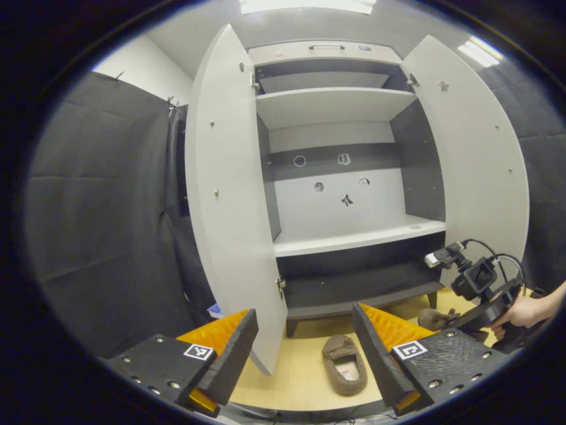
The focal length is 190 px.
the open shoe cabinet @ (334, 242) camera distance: 17.6 in
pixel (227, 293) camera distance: 8.2 in
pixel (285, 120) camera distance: 25.4 in
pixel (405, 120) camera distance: 20.1 in
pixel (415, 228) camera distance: 17.1 in
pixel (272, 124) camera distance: 26.4 in
